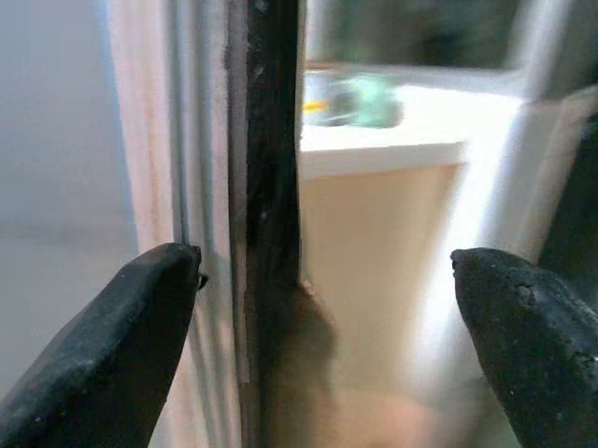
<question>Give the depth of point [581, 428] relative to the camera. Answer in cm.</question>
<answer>6.0 centimeters</answer>
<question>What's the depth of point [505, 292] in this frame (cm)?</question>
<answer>7.7 centimeters</answer>
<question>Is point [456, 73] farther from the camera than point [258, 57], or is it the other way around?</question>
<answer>point [456, 73]</answer>
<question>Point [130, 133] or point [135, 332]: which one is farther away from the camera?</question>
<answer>point [130, 133]</answer>
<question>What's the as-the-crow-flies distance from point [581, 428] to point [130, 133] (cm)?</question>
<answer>10.7 centimeters</answer>
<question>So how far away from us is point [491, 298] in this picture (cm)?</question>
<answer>8.2 centimeters</answer>
